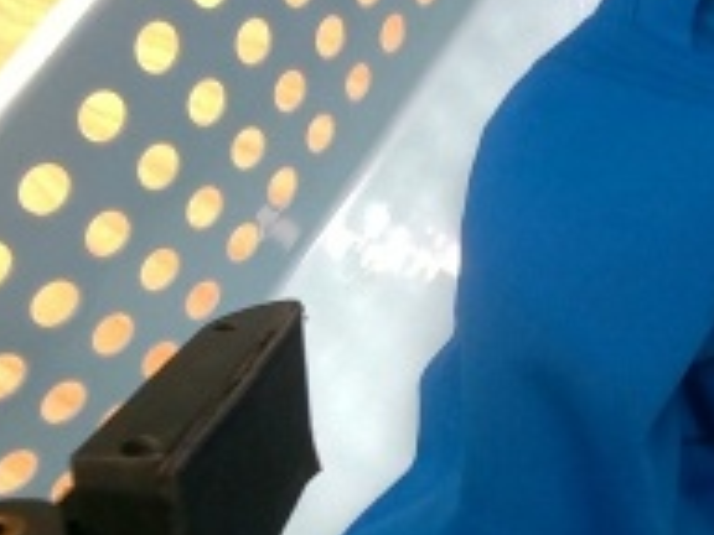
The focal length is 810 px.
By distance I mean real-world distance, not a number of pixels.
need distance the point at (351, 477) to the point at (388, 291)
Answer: Approx. 1.7 inches.
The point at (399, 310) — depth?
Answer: Approx. 7.3 inches.
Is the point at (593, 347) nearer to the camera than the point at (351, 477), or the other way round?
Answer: The point at (593, 347).
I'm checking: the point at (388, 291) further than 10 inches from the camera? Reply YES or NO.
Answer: NO.
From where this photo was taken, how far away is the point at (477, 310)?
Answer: Approx. 5.2 inches.
